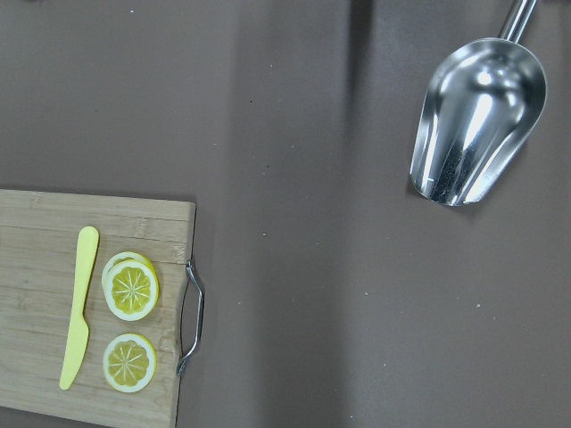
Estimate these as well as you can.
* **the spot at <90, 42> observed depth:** 48.5 cm
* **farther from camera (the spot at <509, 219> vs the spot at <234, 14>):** the spot at <234, 14>
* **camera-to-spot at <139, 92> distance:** 46.9 cm
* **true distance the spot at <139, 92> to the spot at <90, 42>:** 9.2 cm
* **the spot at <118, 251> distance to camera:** 44.3 cm
